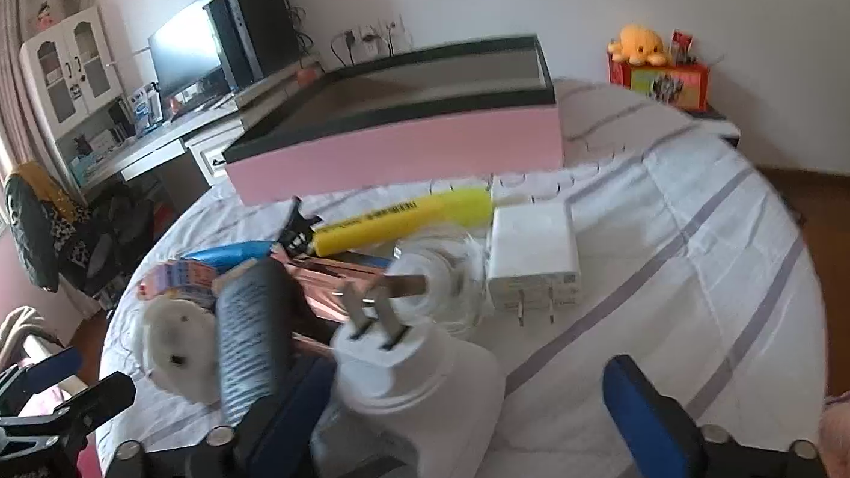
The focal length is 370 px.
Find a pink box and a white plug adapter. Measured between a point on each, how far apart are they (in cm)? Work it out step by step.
Pink box: pixel (459, 109), depth: about 22.5 cm
White plug adapter: pixel (532, 255), depth: about 15.5 cm
Offset across the image: about 10.0 cm
Depth offset = 22.5 - 15.5 = 7.0 cm
Distance = sqrt(offset across the image^2 + depth offset^2) = sqrt(10.0^2 + 7.0^2) = 12.2 cm
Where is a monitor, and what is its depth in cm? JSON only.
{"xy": [186, 57], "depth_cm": 109.7}
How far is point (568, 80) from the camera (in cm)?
38.3
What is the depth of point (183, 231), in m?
0.289
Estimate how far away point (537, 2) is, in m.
1.042
